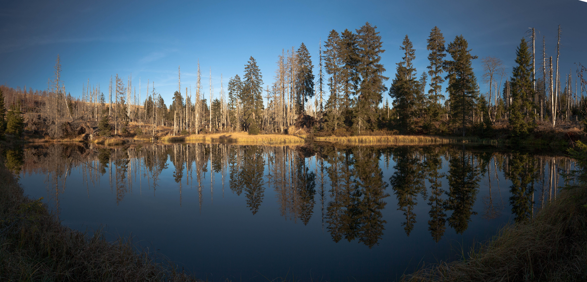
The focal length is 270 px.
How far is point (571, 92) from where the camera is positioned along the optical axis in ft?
92.1

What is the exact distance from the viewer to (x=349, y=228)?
5.80 meters

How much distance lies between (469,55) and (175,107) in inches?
2482

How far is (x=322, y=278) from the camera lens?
3957 millimetres

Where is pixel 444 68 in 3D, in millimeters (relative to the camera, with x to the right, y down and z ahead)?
(21808, -10432, 38375)

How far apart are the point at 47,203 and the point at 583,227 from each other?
38.7 ft

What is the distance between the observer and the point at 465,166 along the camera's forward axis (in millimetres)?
13281

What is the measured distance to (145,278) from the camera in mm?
3217

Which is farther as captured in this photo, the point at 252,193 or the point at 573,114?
the point at 573,114

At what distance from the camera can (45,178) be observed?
11.4 meters

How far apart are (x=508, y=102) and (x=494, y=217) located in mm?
59004

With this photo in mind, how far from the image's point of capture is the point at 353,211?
6.81 meters

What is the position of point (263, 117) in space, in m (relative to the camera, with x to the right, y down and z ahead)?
(-6.70, -5.29, 58.75)

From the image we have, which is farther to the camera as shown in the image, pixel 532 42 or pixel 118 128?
pixel 118 128

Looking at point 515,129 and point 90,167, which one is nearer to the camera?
point 90,167

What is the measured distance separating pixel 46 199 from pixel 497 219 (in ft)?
41.6

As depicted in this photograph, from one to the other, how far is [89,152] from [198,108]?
83.2 feet

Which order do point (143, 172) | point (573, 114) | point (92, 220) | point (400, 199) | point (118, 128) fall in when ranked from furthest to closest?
point (118, 128) → point (573, 114) → point (143, 172) → point (400, 199) → point (92, 220)

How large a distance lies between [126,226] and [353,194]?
20.3 feet

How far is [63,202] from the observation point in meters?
8.12

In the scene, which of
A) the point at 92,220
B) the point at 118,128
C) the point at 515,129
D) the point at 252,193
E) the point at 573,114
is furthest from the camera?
the point at 118,128

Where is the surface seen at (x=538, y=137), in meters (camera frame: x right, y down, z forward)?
(22.52, -0.35, 24.42)

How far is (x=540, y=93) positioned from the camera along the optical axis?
37.0 meters
